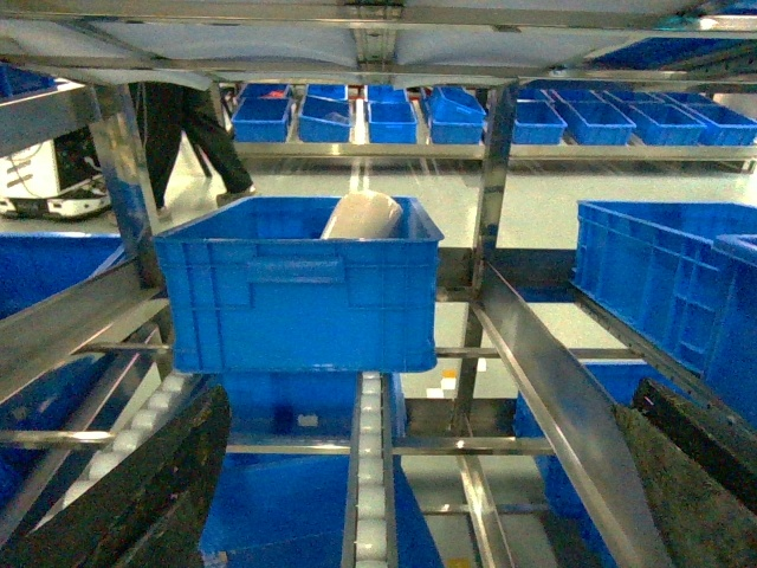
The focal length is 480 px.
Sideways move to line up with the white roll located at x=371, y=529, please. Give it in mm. 20 millimeters left
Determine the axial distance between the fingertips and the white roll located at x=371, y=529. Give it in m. 0.152 meters
